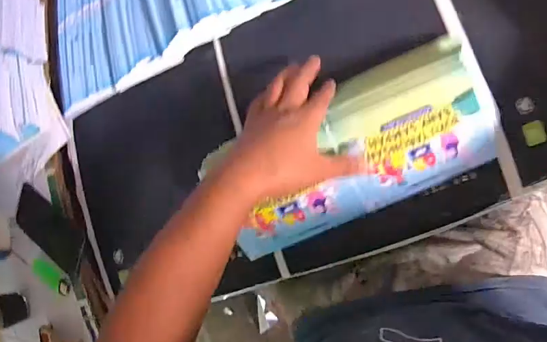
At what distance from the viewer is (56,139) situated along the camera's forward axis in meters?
0.577

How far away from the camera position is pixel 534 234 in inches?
16.72

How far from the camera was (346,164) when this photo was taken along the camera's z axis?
1.279 ft

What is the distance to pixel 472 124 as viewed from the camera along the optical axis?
39.5 cm

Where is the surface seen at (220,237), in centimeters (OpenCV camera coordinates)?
(-4.5, 5.5, 34.8)

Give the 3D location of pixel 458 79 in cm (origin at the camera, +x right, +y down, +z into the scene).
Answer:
(18.1, -9.2, 38.0)

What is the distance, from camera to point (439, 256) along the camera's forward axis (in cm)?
46.5

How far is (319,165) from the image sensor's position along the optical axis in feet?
1.248

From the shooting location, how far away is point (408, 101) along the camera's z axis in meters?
0.396

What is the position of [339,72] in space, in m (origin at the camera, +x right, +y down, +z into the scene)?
(0.070, -0.108, 0.450)

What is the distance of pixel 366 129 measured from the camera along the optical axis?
1.350 feet

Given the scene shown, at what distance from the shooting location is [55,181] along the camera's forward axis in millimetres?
573
